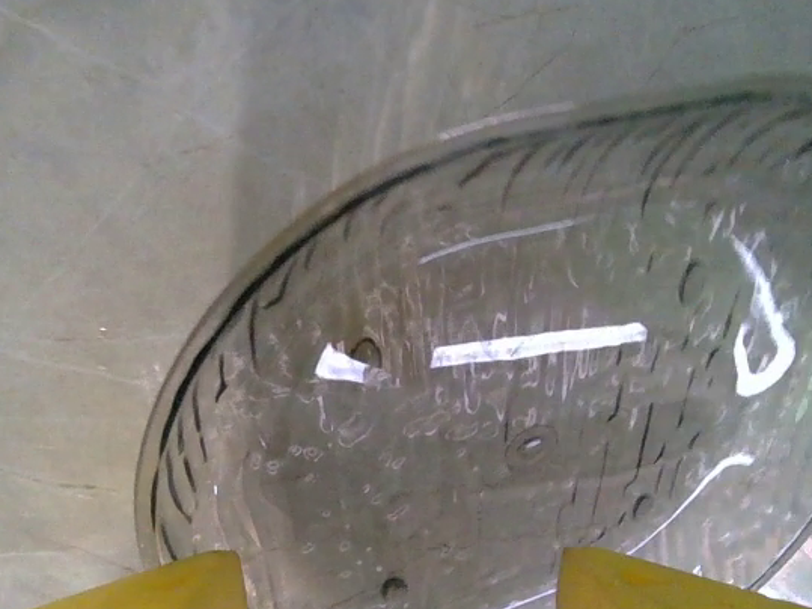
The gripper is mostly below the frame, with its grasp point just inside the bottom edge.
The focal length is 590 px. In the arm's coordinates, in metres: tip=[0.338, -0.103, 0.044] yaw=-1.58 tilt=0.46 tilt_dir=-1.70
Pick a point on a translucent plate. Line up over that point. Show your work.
Translucent plate: at (579, 327)
Going straight down, the gripper lands at: (342, 486)
Error right in the image ≈ 0.051 m
Error up in the image ≈ 0.022 m
Image right, in the arm's axes = (cos(yaw), sin(yaw)) = (cos(-1.58), sin(-1.58)) = (-0.009, -1.000)
Image up, in the arm's axes = (-sin(yaw), cos(yaw)) = (1.000, -0.009)
Move = error right * image right + error up * image up = 0.051 * (-0.009, -1.000) + 0.022 * (1.000, -0.009) = (0.022, -0.051) m
Goal = tip + move = (0.338, -0.103) + (0.022, -0.051) = (0.360, -0.154) m
Distance to move = sqrt(0.022^2 + (-0.051)^2) = 0.056 m
Lined up to begin with (within 0.02 m)? 0.056 >= 0.02, so no
